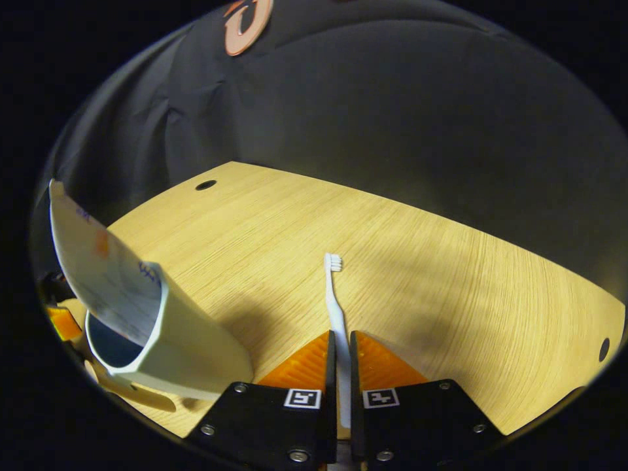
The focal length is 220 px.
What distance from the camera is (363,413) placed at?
5.0cm

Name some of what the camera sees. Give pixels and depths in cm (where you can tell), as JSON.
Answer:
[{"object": "cup", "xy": [180, 347]}, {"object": "toothbrush", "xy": [337, 319], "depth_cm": 15.7}, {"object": "desk", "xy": [442, 275], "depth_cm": 19.0}]

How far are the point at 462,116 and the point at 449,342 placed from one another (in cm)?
28.8

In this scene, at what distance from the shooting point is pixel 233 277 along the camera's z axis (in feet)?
0.690

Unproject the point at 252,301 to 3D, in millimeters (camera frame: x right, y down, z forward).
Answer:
(-58, 67, 184)

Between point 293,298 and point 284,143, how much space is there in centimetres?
34.6

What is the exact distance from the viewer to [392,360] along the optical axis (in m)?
0.093

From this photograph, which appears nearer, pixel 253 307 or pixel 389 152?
pixel 253 307

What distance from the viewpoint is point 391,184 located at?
31.1cm

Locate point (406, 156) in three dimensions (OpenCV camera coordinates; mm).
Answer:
(128, -133, 269)

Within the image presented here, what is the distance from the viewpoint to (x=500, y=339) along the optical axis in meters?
0.118

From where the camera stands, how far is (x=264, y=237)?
25.9 cm

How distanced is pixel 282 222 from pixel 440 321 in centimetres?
22.7

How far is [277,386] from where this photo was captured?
74mm

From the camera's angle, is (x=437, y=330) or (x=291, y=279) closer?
(x=437, y=330)

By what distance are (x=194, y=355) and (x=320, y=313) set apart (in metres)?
0.113

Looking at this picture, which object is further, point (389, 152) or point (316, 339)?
point (389, 152)

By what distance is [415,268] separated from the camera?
0.662ft
